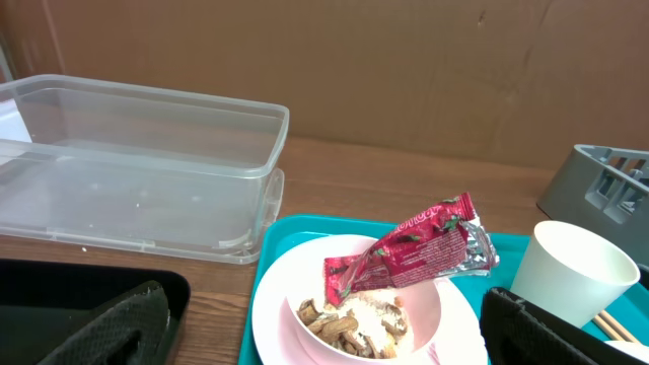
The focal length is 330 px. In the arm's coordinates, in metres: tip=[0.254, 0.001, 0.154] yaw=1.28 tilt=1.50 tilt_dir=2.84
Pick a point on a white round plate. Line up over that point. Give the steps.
White round plate: at (458, 344)
Going straight down, the gripper lands: below the image
Error right in the image ≈ 0.125 m
Error up in the image ≈ 0.091 m
Image right, in the arm's axes = (cos(yaw), sin(yaw)) = (cos(1.28), sin(1.28)) = (0.287, 0.958)
Image up, in the arm's axes = (-sin(yaw), cos(yaw)) = (-0.958, 0.287)
Move = error right · image right + error up · image up = 0.125 · (0.287, 0.958) + 0.091 · (-0.958, 0.287) = (-0.051, 0.146) m
New position = tip + move = (0.254, 0.001) + (-0.051, 0.146) = (0.203, 0.147) m
Length of the move = √((-0.051)² + 0.146²) = 0.155 m
Lined up before the move (within 0.02 m)? 0.155 ≥ 0.02, so no
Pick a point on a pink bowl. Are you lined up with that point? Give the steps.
Pink bowl: at (420, 295)
Going straight down, the gripper lands: below the image
Error right in the image ≈ 0.095 m
Error up in the image ≈ 0.116 m
Image right, in the arm's axes = (cos(yaw), sin(yaw)) = (cos(1.28), sin(1.28)) = (0.287, 0.958)
Image up, in the arm's axes = (-sin(yaw), cos(yaw)) = (-0.958, 0.287)
Move = error right · image right + error up · image up = 0.095 · (0.287, 0.958) + 0.116 · (-0.958, 0.287) = (-0.084, 0.124) m
New position = tip + move = (0.254, 0.001) + (-0.084, 0.124) = (0.170, 0.125) m
Length of the move = √((-0.084)² + 0.124²) = 0.150 m
Lined up (within 0.02 m)? 0.150 ≥ 0.02, so no
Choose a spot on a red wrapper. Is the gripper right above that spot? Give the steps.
Red wrapper: at (424, 251)
Going straight down, the gripper lands: below the image
Error right in the image ≈ 0.083 m
Error up in the image ≈ 0.114 m
Image right, in the arm's axes = (cos(yaw), sin(yaw)) = (cos(1.28), sin(1.28)) = (0.287, 0.958)
Image up, in the arm's axes = (-sin(yaw), cos(yaw)) = (-0.958, 0.287)
Move = error right · image right + error up · image up = 0.083 · (0.287, 0.958) + 0.114 · (-0.958, 0.287) = (-0.085, 0.112) m
New position = tip + move = (0.254, 0.001) + (-0.085, 0.112) = (0.169, 0.113) m
Length of the move = √((-0.085)² + 0.112²) = 0.141 m
Lined up (within 0.02 m)? 0.141 ≥ 0.02, so no
